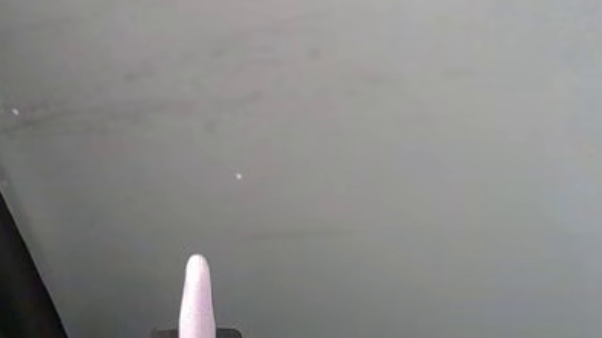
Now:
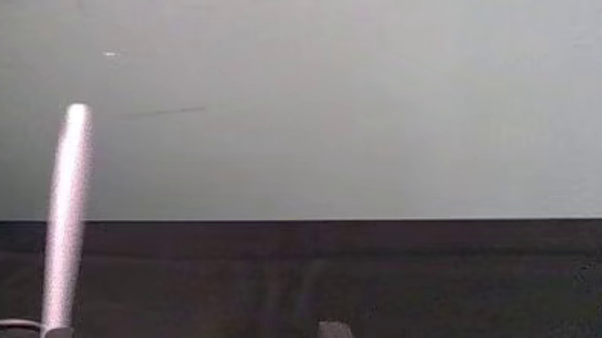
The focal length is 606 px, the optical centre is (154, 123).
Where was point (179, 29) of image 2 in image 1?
[315, 154]
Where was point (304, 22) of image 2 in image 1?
[455, 149]
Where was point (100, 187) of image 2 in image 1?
[227, 307]
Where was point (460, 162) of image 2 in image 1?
out of view
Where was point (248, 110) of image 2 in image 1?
[392, 238]
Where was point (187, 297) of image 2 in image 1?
out of view
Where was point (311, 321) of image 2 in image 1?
out of view
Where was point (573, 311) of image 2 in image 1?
out of view
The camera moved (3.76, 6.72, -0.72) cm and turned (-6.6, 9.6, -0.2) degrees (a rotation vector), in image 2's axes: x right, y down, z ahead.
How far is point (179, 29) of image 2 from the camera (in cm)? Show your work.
Same point in image 1: (315, 154)
Lens distortion: small
Without the rotation = (315, 154) rotated by (6.6, -9.6, 0.2) degrees = (210, 84)
Disparity in y = 84 − 29 = 55 px
Pixels from centre = 84 − 123 = -39 px
Depth = (focal length × move down − pixels from centre × move ahead) ÷ disparity = (606 × 6.72 − (-39) × (-0.72)) ÷ 55 = (4072.32 − 28.08) ÷ 55 = 4044.24 ÷ 55 = 73.5 cm
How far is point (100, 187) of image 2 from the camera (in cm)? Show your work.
Same point in image 1: (227, 307)
Lens distortion: small
Without the rotation = (227, 307) rotated by (6.6, -9.6, 0.2) degrees = (124, 232)
Disparity in y = 232 − 187 = 45 px
Pixels from centre = 232 − 123 = 109 px
Depth = (focal length × move down − pixels from centre × move ahead) ÷ disparity = (606 × 6.72 − 109 × (-0.72)) ÷ 45 = (4072.32 − (-78.48)) ÷ 45 = 4150.8 ÷ 45 = 92.2 cm
